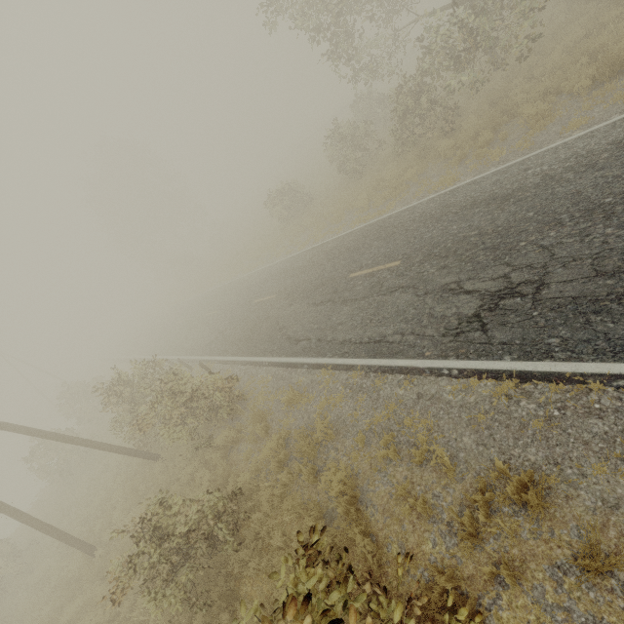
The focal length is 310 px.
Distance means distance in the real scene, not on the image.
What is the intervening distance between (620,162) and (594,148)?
114cm

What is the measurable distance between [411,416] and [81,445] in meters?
11.7

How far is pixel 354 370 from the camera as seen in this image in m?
8.46

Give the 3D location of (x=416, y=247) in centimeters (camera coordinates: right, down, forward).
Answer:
(332, -206, 989)

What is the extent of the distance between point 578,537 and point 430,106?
50.8ft

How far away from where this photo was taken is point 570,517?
13.1 feet

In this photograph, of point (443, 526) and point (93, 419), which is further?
point (93, 419)

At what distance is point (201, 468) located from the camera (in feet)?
33.7

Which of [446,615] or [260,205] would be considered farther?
[260,205]

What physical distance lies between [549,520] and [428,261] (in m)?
6.43

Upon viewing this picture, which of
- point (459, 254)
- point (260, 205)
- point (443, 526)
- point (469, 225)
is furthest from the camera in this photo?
point (260, 205)

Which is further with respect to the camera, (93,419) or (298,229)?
(93,419)

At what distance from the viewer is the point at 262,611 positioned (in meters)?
3.38

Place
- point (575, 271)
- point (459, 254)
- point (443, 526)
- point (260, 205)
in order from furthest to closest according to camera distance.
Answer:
point (260, 205), point (459, 254), point (575, 271), point (443, 526)

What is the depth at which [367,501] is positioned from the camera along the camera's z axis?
5.95 m

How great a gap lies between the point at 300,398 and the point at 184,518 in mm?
3968

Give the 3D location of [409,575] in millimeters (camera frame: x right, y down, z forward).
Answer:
(1498, 4071, 4816)

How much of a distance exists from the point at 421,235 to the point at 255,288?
1118 cm

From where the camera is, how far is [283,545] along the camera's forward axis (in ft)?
20.6

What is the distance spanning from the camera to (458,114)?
14812mm

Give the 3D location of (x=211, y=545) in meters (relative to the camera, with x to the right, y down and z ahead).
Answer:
(-2.25, 5.20, 6.94)

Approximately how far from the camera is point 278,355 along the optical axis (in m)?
11.7

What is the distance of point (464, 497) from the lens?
492 cm
